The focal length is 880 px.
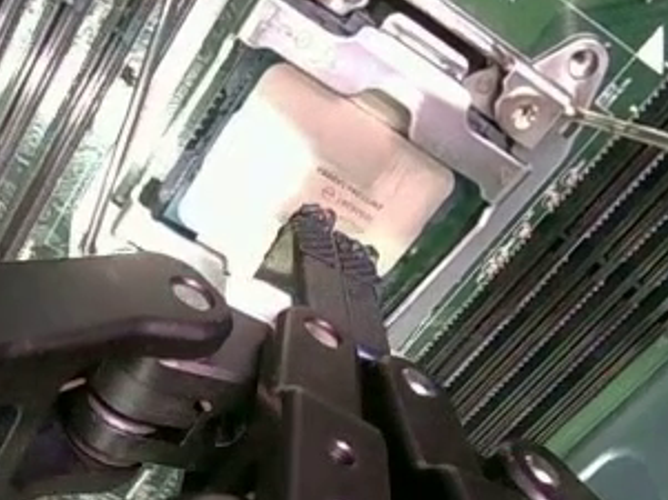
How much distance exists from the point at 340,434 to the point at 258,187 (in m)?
0.09

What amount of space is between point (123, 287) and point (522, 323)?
0.11 m

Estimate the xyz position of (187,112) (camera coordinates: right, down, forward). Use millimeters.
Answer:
(-28, -26, 171)

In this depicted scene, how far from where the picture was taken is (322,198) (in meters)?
0.17

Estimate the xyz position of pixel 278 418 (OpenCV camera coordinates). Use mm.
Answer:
(-6, 18, 93)

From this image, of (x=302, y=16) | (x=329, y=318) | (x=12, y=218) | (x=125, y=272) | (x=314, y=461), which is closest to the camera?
(x=314, y=461)

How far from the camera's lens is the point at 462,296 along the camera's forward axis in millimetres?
192

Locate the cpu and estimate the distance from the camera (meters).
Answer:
(282, 174), 0.171 meters

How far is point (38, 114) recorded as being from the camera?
169 millimetres

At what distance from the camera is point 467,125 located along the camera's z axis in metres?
0.16

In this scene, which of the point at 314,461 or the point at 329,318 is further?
the point at 329,318

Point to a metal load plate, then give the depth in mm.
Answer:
(427, 70), 160 mm

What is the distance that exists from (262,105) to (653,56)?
0.238ft

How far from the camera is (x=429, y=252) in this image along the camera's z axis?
0.612 ft

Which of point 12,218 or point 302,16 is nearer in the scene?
point 302,16

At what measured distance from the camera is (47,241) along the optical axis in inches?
7.18

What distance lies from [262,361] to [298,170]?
64 mm

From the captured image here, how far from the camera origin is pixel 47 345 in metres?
0.09

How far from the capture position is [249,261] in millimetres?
180
